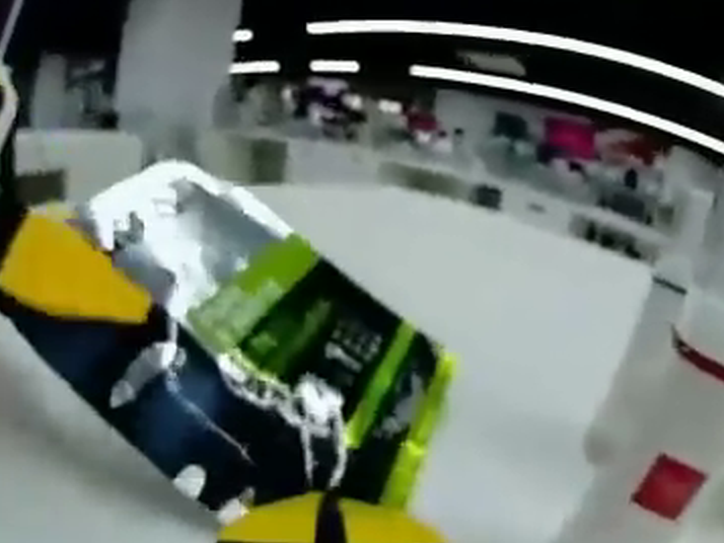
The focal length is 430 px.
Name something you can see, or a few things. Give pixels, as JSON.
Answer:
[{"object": "silver-and-green sachet", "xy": [278, 367]}]

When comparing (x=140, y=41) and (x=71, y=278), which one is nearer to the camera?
(x=71, y=278)

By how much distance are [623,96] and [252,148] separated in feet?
13.293

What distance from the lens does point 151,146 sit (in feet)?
12.275

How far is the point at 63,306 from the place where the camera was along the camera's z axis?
108 millimetres

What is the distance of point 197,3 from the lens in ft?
11.697

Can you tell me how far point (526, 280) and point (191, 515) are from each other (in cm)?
39.7

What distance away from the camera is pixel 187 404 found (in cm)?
11.4

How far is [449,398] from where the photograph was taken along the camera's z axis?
0.648 ft

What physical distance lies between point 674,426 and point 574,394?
16.2cm

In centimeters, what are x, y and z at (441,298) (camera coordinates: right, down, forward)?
(6.1, 2.0, 32.8)

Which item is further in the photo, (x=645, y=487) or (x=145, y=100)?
(x=145, y=100)

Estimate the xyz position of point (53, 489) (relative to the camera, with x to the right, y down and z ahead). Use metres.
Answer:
(-0.098, 0.067, 0.098)

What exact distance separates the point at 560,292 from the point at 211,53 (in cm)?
443.5

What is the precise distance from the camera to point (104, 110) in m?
3.676

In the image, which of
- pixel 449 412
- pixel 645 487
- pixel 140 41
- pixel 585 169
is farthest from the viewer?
pixel 585 169

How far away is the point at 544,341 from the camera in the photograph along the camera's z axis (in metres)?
0.284

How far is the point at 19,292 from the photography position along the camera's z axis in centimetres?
10.6
